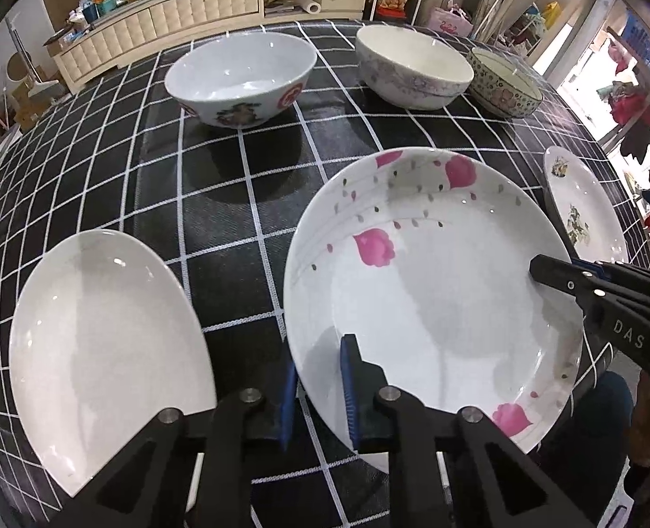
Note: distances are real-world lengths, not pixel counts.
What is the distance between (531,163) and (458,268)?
0.673 ft

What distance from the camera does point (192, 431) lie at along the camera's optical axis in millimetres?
61

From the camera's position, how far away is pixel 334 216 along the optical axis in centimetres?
14.2

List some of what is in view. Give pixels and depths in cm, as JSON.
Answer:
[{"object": "black checked tablecloth", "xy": [243, 204], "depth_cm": 16.9}, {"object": "plain white plate", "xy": [102, 345], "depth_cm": 11.8}]

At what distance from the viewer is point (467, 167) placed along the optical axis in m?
0.156

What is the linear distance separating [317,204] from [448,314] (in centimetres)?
9.8

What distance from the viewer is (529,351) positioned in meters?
0.133

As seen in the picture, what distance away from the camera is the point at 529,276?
0.494 ft

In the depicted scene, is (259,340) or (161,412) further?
(259,340)

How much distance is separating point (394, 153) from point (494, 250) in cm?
9.4

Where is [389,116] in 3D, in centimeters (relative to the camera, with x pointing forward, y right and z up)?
(21.3, 5.9, 13.3)

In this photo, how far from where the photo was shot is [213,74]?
0.572ft

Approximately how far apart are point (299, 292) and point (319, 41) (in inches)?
13.04

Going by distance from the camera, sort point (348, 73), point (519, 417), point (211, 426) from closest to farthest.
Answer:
point (211, 426) < point (519, 417) < point (348, 73)

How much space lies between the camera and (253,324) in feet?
0.475

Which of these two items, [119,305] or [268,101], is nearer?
[119,305]

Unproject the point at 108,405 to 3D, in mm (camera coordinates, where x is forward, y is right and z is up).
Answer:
(106, -129, -84)

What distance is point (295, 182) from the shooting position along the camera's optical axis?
0.585 feet
